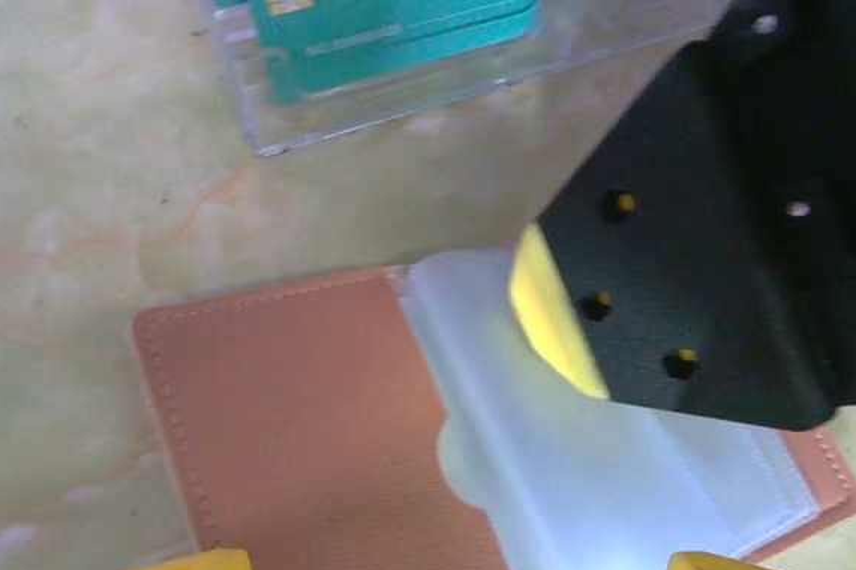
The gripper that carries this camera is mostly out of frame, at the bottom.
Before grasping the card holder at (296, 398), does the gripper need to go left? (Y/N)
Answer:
Y
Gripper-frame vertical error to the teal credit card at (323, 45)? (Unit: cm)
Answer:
6.9 up
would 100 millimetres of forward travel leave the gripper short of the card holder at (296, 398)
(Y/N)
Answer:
N
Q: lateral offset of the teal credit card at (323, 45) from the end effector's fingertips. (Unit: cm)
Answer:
3.8 to the left
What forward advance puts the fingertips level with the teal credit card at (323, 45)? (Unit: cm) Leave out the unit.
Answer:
10.8
